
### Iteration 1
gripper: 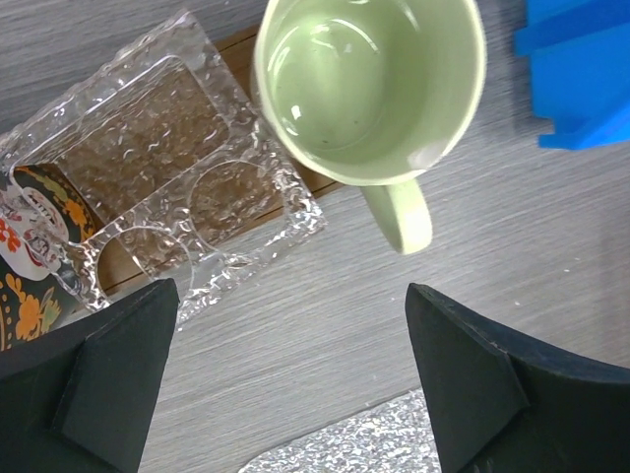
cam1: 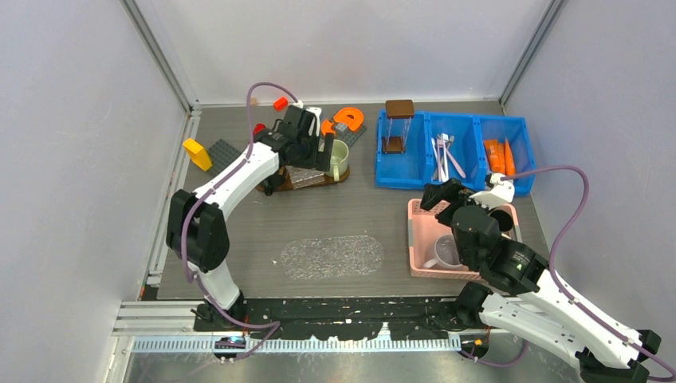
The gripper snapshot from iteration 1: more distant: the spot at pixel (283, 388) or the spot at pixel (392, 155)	spot at pixel (283, 388)
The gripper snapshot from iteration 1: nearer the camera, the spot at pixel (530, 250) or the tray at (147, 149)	tray at (147, 149)

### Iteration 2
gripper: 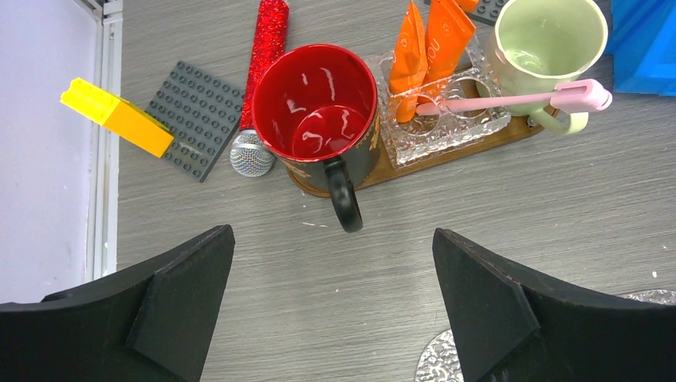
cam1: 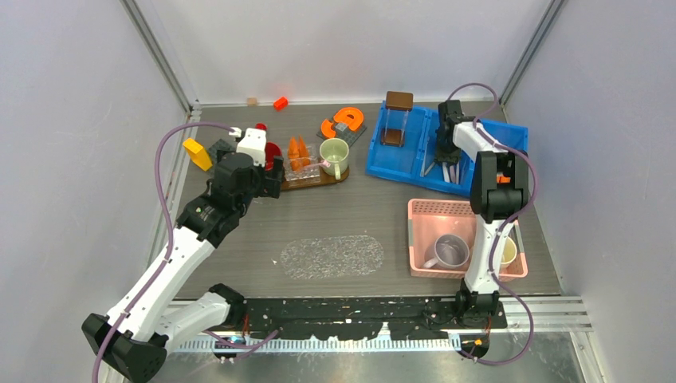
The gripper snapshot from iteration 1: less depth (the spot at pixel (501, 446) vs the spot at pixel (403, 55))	spot at pixel (501, 446)
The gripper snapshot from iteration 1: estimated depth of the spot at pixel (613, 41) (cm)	20.8
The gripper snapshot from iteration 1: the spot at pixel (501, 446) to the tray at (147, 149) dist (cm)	15.4
